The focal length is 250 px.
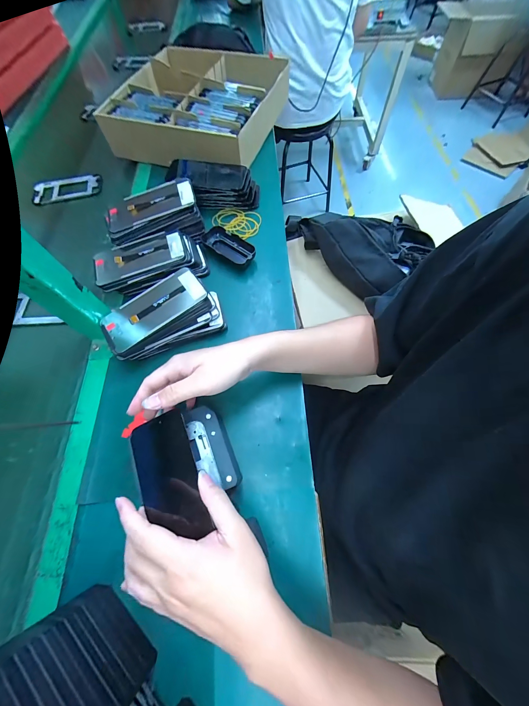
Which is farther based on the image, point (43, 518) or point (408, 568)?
point (43, 518)

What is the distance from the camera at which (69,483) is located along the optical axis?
344 millimetres

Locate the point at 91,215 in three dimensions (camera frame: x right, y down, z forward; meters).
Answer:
(-0.393, -0.313, 0.578)

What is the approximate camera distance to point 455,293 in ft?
0.786

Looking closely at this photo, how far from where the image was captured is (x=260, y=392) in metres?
0.378

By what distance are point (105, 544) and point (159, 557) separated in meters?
0.163

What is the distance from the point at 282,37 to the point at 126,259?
117.7 centimetres

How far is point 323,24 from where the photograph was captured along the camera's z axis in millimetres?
901

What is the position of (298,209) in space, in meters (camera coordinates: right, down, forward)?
(0.220, -0.932, 1.655)

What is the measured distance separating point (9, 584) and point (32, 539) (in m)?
0.045

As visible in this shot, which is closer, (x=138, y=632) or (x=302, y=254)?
(x=138, y=632)

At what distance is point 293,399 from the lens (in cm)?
37.6

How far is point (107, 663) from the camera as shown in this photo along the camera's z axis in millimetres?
228

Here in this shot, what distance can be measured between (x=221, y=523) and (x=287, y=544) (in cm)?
12.1

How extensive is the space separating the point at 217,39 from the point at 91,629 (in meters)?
1.257

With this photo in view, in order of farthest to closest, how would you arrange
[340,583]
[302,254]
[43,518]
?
[302,254] > [340,583] > [43,518]

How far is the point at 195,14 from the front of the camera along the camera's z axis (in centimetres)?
96.0

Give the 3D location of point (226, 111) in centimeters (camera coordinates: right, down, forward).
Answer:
(-8.3, -52.7, 55.7)

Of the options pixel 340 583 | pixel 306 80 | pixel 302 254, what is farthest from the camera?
pixel 306 80

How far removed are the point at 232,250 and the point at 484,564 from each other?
533mm

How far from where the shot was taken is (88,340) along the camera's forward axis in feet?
1.415

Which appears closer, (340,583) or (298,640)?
(298,640)

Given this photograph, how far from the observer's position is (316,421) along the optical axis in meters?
0.477
